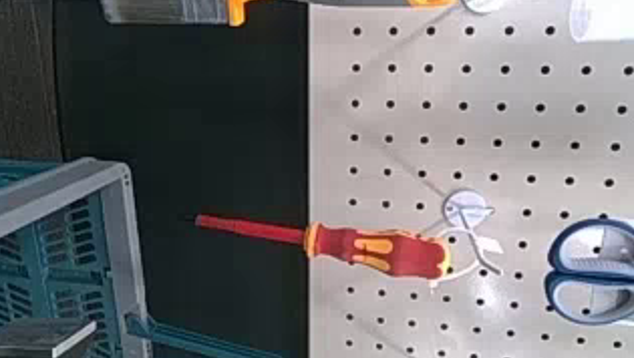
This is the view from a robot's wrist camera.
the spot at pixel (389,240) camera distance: 0.304 m
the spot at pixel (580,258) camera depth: 0.286 m
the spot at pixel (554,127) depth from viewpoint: 0.344 m
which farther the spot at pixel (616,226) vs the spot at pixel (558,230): the spot at pixel (558,230)
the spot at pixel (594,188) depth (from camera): 0.352 m
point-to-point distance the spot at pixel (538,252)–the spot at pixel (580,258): 0.092 m
